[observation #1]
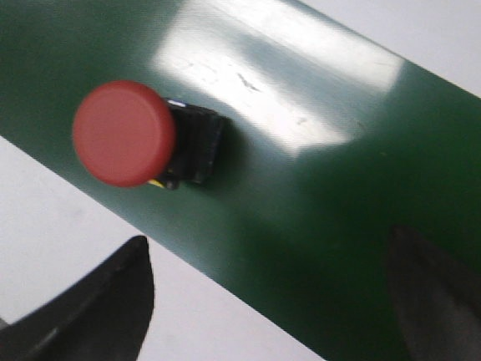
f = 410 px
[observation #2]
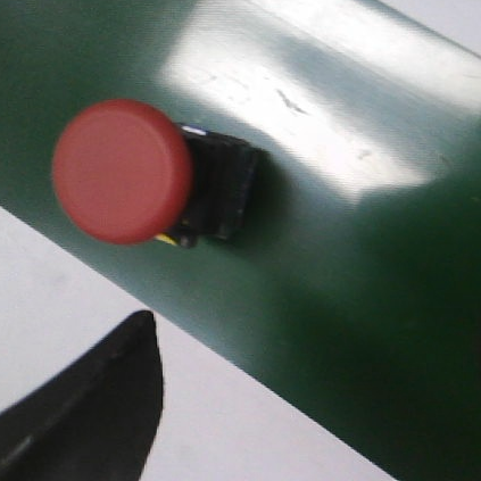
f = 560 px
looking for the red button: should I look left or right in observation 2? left
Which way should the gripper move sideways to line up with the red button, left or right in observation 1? left
